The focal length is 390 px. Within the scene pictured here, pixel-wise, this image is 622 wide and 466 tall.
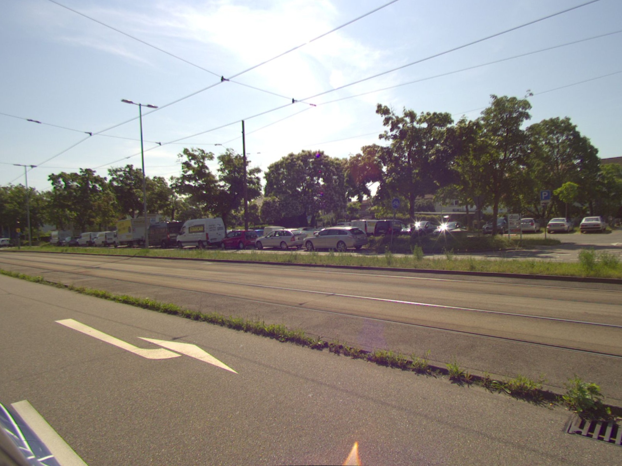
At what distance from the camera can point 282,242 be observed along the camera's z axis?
27.7m

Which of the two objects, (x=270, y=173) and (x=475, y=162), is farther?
(x=270, y=173)

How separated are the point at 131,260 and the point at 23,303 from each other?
14.9 metres

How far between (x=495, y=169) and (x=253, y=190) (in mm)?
20717

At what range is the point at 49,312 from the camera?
836cm

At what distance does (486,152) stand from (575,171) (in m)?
30.0

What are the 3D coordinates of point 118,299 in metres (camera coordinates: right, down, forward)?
(-4.62, 1.55, 9.46)

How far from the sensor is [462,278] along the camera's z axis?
33.1ft

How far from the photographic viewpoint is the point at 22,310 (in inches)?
341

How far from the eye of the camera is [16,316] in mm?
8015

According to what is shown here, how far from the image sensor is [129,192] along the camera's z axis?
4921cm

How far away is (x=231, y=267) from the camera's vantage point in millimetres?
16707

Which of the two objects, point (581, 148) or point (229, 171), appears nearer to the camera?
point (229, 171)

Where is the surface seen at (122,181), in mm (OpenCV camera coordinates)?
(-23339, -6166, 48752)

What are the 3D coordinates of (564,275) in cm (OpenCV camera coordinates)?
(604, 98, 908)

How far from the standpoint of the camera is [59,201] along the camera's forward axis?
203 ft

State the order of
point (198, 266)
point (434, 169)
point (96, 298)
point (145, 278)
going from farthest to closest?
point (434, 169), point (198, 266), point (145, 278), point (96, 298)

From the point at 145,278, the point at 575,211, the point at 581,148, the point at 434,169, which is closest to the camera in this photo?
the point at 145,278

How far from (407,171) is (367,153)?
3.13m

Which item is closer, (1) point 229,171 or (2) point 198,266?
(2) point 198,266

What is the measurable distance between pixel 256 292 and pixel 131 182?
46587 millimetres

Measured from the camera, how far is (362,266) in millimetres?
13073

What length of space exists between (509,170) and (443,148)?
23.4 ft
